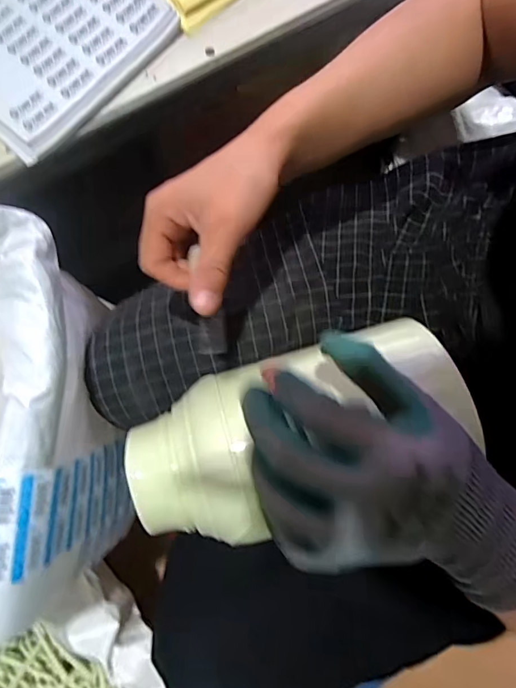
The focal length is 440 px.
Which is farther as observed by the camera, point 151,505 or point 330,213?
point 330,213

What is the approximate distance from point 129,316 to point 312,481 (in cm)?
24.2

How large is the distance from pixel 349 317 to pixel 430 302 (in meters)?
0.070

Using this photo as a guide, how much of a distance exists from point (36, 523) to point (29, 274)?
186 millimetres

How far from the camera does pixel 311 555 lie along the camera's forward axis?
0.255 metres

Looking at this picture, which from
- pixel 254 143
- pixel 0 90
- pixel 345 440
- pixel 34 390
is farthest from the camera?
pixel 0 90

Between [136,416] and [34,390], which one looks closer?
[34,390]

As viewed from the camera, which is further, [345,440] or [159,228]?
[159,228]

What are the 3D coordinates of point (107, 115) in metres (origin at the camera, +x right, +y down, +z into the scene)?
(-0.151, -0.231, 0.402)

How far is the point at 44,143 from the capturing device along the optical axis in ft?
1.234

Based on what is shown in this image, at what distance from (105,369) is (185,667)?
25.0 centimetres

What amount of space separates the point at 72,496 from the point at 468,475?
29.1cm

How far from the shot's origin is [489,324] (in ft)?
1.185

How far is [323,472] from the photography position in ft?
0.779

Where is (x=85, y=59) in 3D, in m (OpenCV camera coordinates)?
(-0.169, -0.280, 0.382)

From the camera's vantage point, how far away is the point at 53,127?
37.4 centimetres

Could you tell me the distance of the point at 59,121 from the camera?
0.375m

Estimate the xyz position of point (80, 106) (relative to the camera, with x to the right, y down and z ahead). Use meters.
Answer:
(-0.170, -0.228, 0.379)

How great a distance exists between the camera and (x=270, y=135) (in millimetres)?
284

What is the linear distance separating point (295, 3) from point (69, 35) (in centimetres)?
23.4

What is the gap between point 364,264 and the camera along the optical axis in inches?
16.18

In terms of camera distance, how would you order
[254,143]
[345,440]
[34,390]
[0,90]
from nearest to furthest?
[345,440], [254,143], [34,390], [0,90]

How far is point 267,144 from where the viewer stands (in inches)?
11.08
